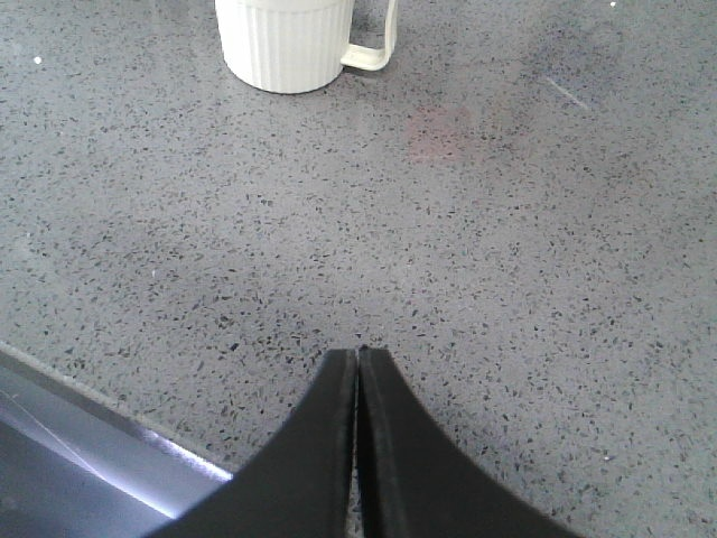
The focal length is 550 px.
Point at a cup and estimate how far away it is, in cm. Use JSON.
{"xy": [282, 45], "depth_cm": 29.8}
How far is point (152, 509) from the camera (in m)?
0.204
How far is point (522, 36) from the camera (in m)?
0.384
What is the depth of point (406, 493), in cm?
6.5
